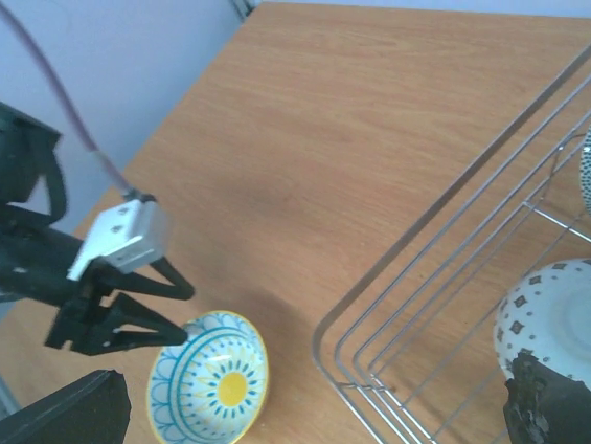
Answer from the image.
### Gust hitting the rack located at (394, 346) on its centre-facing side: would it move right or left in the photo?
right

### Which way should the camera turn, left or right, for the rack located at (394, 346) to leave the frame before whatever is at the centre of the current view does?
left

